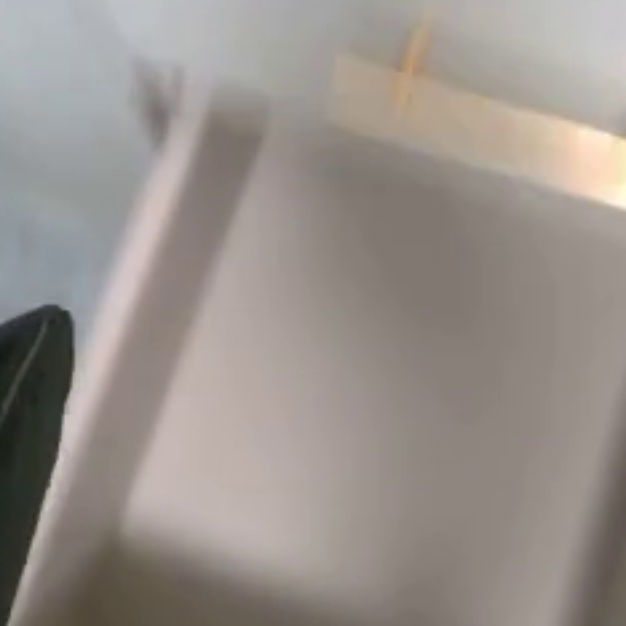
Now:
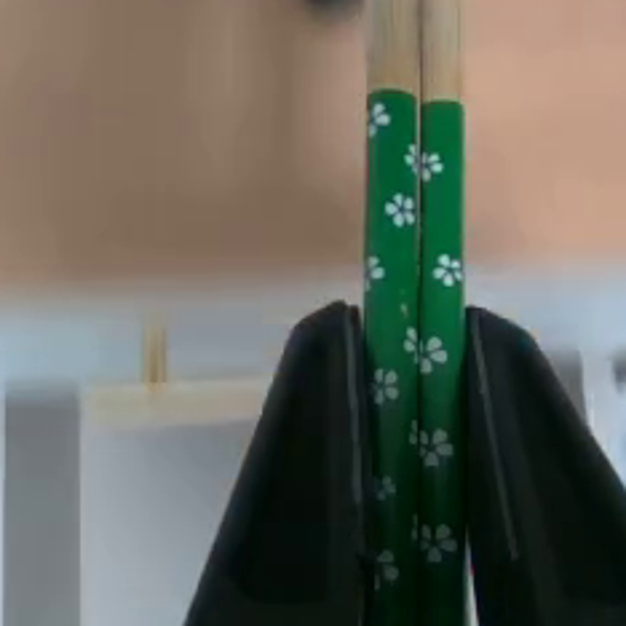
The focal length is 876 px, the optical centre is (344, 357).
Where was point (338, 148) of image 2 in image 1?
out of view
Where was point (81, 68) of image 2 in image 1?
out of view
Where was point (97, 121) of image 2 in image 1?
out of view
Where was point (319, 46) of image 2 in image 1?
out of view
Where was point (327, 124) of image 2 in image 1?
out of view
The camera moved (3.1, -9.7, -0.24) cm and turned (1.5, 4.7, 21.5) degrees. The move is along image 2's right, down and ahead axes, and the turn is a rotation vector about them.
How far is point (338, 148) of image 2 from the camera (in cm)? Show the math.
In image 1: out of view, so can't triangulate
Depth by eye ≈ 22.7 cm
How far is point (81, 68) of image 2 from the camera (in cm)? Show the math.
In image 1: out of view, so can't triangulate
Depth by eye ≈ 23.2 cm
